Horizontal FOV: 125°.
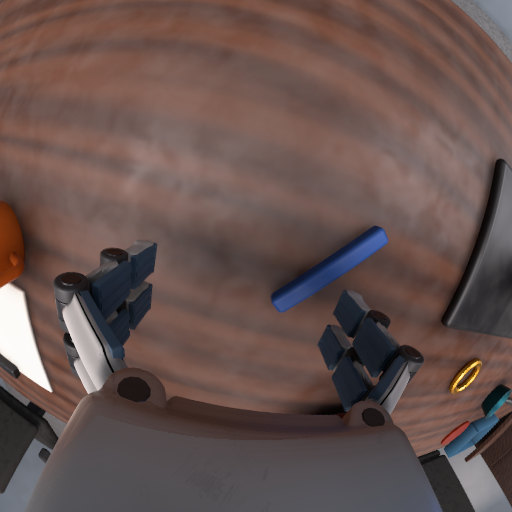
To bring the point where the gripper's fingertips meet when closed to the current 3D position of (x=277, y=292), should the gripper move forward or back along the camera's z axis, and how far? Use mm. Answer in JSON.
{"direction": "forward", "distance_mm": 43}

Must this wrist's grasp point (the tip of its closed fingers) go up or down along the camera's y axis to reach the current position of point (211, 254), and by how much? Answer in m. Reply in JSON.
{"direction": "up", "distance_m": 0.030}

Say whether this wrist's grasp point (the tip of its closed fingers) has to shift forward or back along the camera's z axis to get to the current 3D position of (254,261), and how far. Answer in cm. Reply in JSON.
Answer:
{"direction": "forward", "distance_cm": 4.2}

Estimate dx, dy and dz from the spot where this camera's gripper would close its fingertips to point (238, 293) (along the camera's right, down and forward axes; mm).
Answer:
(-8, 3, 50)

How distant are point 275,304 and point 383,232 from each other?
0.343 ft

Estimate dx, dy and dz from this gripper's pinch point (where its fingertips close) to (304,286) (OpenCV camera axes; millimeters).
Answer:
(45, -5, 33)

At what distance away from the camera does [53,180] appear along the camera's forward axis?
15.7 centimetres

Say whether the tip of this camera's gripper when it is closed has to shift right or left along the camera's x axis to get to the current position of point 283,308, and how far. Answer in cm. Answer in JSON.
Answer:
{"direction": "right", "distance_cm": 2.9}

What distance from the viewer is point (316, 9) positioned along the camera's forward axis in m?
0.119

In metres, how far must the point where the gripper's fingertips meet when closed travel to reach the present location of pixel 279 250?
0.058

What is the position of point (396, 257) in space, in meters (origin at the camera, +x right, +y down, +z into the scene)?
(0.131, 0.001, 0.191)

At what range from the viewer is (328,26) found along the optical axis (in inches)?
4.94

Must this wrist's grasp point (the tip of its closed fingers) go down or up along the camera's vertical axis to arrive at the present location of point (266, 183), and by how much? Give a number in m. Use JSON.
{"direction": "up", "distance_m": 0.083}

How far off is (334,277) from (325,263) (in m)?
0.013

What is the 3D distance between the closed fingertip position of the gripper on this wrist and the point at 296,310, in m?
0.075

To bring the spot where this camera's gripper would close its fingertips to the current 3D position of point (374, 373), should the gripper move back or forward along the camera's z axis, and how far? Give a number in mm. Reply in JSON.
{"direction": "back", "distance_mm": 53}

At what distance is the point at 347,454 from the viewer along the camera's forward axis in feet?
0.116

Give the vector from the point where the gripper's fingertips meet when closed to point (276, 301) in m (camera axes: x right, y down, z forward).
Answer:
(0.023, 0.007, 0.036)

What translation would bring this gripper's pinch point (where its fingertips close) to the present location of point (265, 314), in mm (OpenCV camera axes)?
(15, 23, 58)
